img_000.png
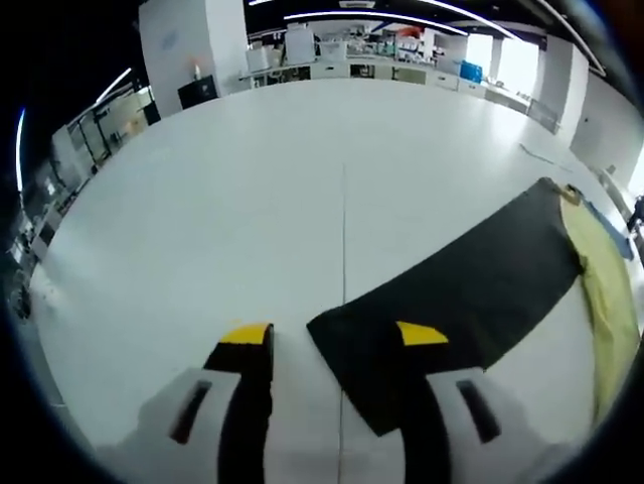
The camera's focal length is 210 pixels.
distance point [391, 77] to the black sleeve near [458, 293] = 5033 millimetres
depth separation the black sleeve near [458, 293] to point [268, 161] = 134 millimetres
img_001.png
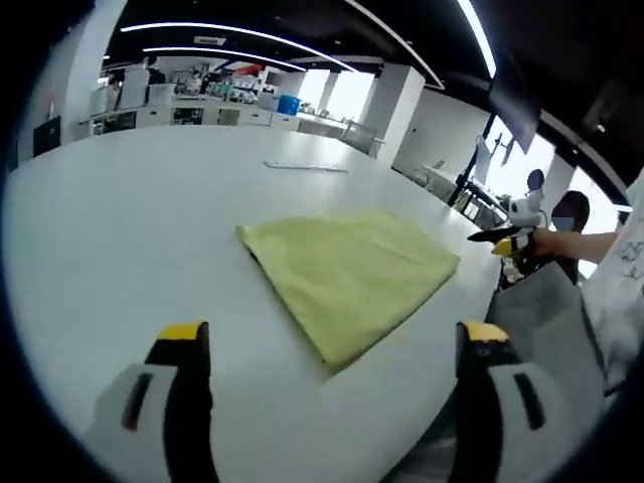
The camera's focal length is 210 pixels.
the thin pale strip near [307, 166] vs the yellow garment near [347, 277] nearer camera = the yellow garment
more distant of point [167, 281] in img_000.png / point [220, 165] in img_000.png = point [220, 165] in img_000.png
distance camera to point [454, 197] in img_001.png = 1038 millimetres
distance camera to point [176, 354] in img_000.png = 112 millimetres
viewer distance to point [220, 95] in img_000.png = 1643 millimetres
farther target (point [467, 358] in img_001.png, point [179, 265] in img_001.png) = point [179, 265] in img_001.png
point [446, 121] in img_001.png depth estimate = 4120 millimetres
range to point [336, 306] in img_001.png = 221 millimetres
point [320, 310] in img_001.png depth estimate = 210 millimetres
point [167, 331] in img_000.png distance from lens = 124 millimetres
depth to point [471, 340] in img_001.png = 76 millimetres
